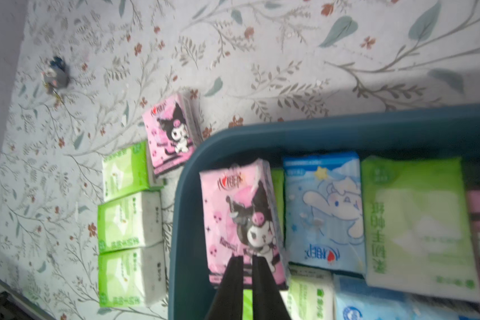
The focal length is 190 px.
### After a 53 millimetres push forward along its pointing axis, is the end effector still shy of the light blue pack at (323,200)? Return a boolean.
false

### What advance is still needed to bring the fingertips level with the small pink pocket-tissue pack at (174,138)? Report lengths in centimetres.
11.9 centimetres from the fingertips.

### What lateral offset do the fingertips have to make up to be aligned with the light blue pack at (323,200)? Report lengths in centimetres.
Roughly 5.1 centimetres to the right.

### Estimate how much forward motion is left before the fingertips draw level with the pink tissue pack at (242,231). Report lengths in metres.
I'd say 0.024 metres.

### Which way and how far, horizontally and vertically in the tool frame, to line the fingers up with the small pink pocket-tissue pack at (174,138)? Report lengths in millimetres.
Go 75 millimetres to the left and 20 millimetres up.

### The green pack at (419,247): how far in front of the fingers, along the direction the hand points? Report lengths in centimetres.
I'd say 1.4 centimetres.

